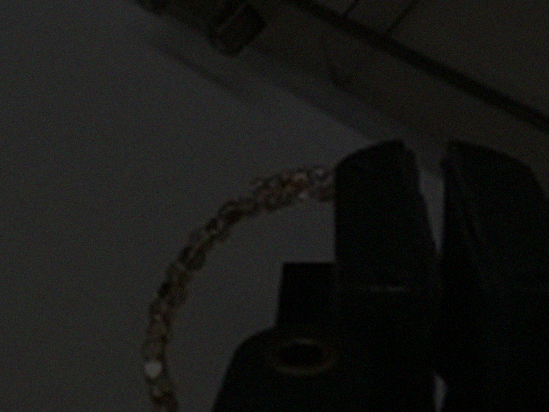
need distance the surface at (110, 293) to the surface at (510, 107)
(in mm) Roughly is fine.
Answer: 92
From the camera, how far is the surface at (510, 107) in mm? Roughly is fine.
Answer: 152
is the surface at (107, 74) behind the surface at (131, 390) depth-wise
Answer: yes
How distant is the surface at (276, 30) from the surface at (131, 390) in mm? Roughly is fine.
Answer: 83
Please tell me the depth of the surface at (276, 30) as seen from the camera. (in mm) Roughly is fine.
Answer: 197
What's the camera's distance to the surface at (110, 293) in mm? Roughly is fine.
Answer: 190
